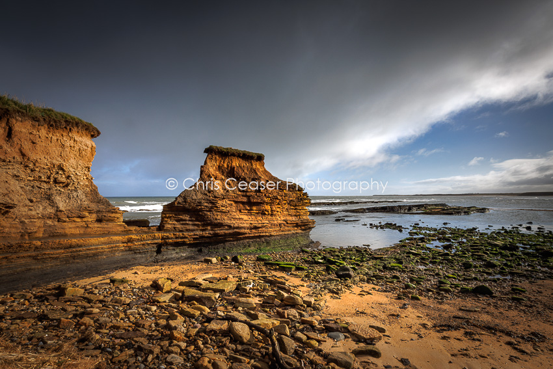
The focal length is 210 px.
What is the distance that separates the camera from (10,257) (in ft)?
20.3

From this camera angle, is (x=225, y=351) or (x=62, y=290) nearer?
(x=225, y=351)

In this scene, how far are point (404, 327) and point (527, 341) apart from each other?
2.44 metres

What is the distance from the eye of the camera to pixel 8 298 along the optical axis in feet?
17.1

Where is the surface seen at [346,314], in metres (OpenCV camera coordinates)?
(1.76, 3.27, 5.22)

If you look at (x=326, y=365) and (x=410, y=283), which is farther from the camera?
(x=410, y=283)

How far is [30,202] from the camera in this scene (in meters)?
6.75

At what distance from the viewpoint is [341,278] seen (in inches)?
320

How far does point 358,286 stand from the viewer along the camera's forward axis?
24.6ft

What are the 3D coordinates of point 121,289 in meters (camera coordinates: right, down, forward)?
(-4.31, 2.94, 5.80)

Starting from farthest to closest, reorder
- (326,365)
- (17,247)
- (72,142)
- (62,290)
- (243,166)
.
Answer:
(243,166)
(72,142)
(17,247)
(62,290)
(326,365)

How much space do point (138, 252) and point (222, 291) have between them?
17.7 ft

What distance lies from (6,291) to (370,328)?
985 cm

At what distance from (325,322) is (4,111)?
38.4ft

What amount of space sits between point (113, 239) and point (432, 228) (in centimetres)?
2782

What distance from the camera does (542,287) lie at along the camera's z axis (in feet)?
25.3

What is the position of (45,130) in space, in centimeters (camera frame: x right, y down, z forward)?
(-831, -195, 748)

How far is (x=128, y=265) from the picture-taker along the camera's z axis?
8516 millimetres

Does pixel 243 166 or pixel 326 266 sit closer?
pixel 326 266

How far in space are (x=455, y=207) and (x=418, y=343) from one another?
55.8 metres

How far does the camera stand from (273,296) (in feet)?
19.3

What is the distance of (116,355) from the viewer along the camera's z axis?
10.1ft

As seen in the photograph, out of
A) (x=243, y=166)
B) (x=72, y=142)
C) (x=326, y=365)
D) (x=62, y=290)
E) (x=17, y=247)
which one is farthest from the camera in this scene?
(x=243, y=166)
